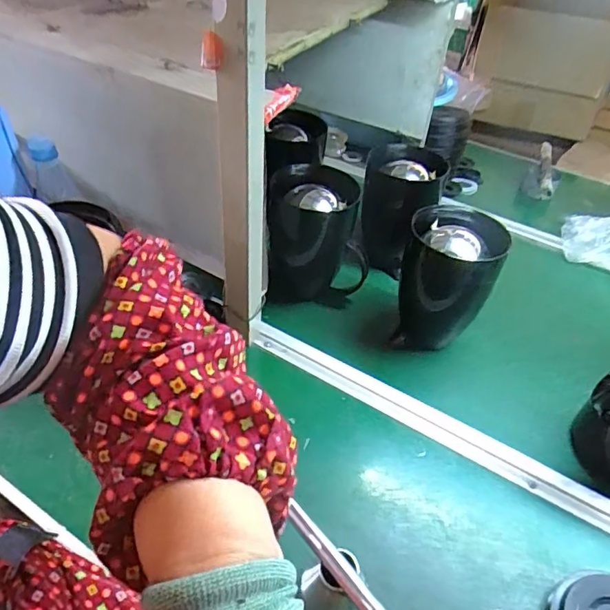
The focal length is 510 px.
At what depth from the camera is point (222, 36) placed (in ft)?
1.556

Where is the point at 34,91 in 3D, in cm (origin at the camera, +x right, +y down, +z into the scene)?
(-37.1, -29.2, 69.2)

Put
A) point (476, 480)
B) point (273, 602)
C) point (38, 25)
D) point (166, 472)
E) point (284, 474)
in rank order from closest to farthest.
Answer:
point (273, 602) < point (166, 472) < point (284, 474) < point (476, 480) < point (38, 25)

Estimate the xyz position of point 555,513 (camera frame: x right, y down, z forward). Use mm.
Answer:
(287, 239, 580)

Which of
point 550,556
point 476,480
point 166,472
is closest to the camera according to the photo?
point 166,472

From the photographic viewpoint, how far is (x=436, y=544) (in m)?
0.541

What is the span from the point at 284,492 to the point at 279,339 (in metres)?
0.452

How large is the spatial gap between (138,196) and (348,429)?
1.437 feet

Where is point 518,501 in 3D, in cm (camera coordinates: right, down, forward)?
(24.8, 22.8, 58.6)

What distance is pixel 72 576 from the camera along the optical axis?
38.6 centimetres

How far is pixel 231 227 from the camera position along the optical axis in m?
0.645

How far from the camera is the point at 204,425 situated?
0.235 metres

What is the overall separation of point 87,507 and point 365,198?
0.673m

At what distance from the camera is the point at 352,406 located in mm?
664

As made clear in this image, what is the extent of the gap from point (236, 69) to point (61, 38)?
13.47 inches

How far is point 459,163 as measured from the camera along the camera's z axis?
3.932ft

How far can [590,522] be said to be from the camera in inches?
22.55

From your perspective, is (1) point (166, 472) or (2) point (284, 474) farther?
(2) point (284, 474)

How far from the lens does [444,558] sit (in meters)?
0.532

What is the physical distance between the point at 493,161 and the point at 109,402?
1.238 meters

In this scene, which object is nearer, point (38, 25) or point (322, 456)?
point (322, 456)

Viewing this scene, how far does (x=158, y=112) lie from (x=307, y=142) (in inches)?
11.12

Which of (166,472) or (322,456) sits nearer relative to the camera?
(166,472)
